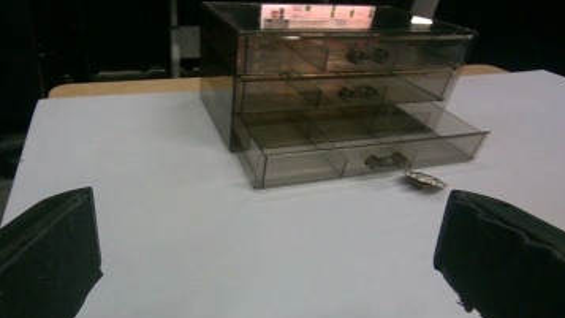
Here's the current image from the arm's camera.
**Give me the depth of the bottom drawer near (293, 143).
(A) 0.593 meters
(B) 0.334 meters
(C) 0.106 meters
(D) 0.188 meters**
B

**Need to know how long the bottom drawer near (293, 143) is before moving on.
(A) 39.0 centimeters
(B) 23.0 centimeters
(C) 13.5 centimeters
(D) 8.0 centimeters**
B

